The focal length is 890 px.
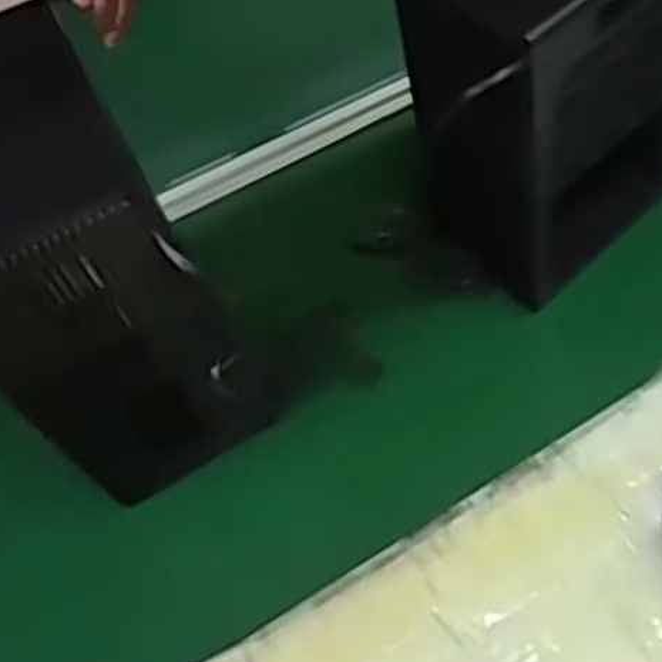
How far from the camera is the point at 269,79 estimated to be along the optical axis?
3.249 ft

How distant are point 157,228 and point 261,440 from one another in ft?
1.253

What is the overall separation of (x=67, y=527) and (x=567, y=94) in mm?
537

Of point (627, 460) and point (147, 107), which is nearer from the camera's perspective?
point (627, 460)

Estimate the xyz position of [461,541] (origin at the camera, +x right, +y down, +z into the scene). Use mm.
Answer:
(103, 159, 718)

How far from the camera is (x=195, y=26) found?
97.0 centimetres

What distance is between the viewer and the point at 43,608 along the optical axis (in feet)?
2.575

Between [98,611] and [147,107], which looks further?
[147,107]

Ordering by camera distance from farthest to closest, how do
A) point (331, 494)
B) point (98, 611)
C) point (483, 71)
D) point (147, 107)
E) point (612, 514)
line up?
point (147, 107) > point (331, 494) > point (98, 611) > point (612, 514) > point (483, 71)

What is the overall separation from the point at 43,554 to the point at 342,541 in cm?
26.4

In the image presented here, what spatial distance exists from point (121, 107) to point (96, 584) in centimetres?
49.0

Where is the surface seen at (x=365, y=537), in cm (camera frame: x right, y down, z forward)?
(3.7, 19.4, 91.1)

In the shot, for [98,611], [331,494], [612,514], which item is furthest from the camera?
[331,494]

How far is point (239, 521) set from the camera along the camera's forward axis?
865 mm

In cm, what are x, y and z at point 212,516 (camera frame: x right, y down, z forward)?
(-10.1, 15.9, 85.6)

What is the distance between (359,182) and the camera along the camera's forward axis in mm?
813

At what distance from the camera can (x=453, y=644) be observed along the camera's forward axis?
68.7 centimetres

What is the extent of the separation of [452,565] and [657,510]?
6.45 inches

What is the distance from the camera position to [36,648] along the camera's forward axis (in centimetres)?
77.4

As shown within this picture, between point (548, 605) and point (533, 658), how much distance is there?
0.037 metres

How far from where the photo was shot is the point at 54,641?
780 millimetres

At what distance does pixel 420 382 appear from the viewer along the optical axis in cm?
93.4

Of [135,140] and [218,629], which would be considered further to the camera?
[135,140]
